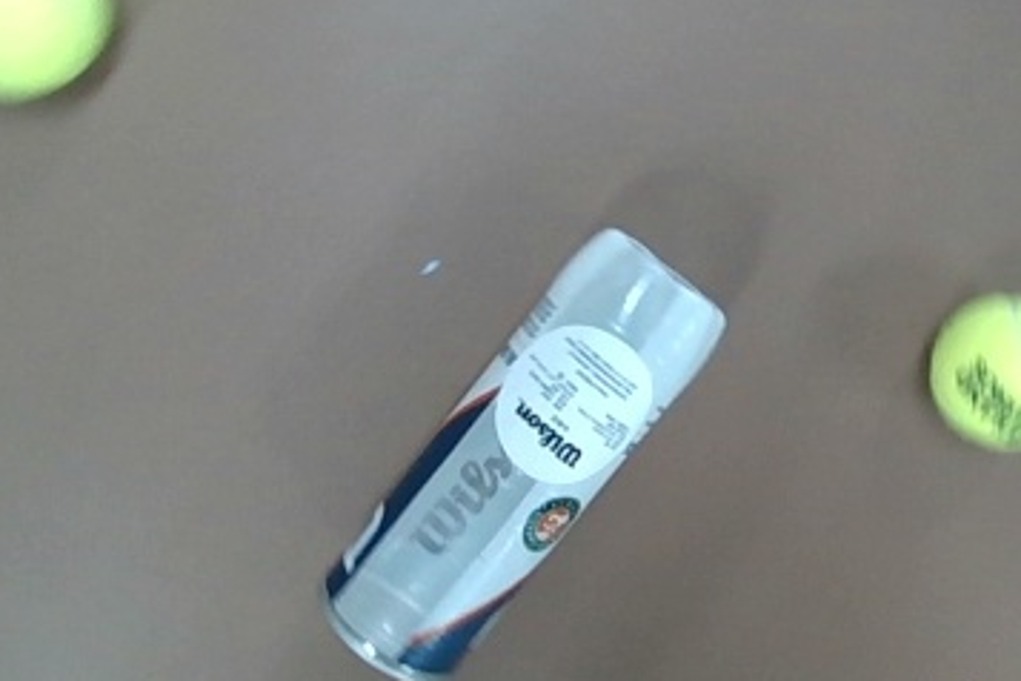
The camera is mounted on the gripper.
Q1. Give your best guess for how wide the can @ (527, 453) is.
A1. ~0.071 m

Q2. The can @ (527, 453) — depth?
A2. ~0.469 m

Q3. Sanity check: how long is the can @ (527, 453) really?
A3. ~0.213 m

